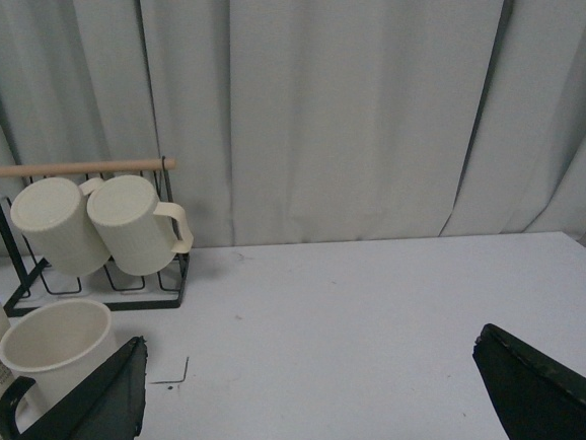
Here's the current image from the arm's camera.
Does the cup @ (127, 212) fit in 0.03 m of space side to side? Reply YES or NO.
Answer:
NO
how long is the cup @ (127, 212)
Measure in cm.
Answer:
It measures roughly 11.7 cm.
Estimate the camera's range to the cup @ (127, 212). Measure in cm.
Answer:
Approximately 42.2 cm.
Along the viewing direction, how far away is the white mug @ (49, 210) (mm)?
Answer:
Around 421 mm.
